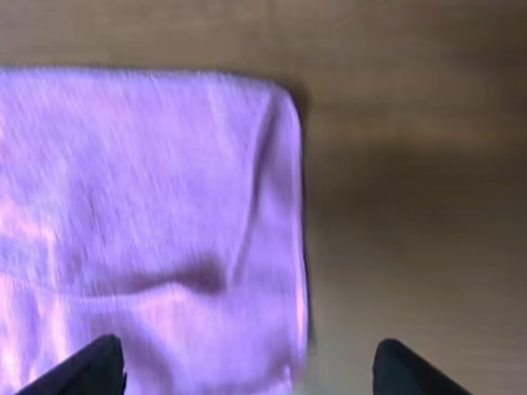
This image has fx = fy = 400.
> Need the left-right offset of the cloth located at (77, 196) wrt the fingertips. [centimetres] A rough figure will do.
9cm left
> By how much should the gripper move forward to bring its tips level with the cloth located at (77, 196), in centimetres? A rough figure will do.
~13cm
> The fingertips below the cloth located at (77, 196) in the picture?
yes
